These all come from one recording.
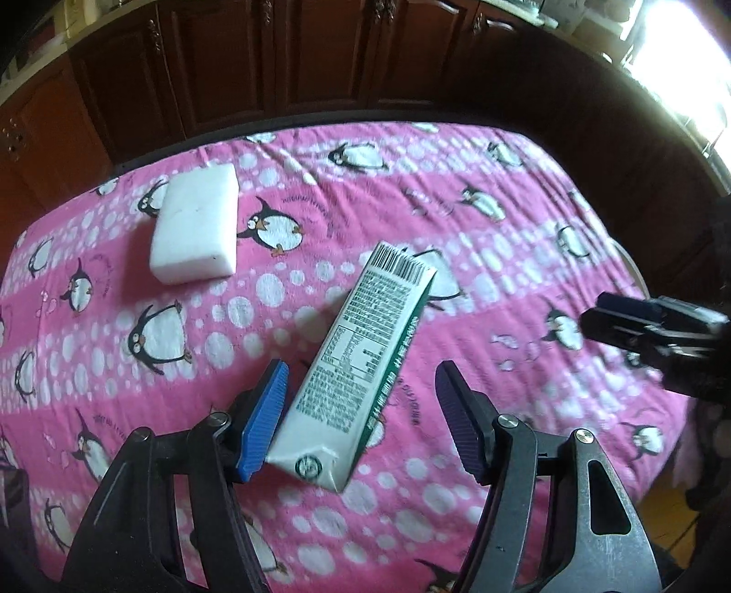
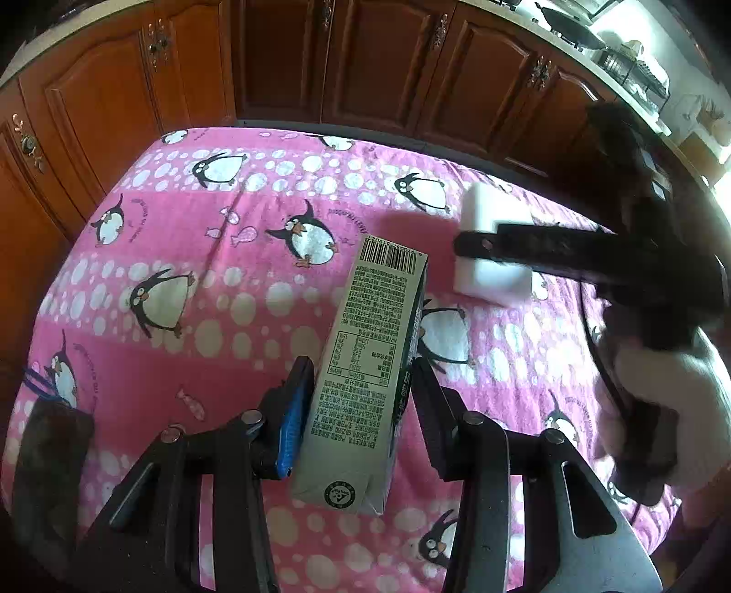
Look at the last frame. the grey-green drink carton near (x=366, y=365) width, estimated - 3.5 centimeters
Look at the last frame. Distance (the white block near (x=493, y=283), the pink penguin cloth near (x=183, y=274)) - 21.6 centimeters
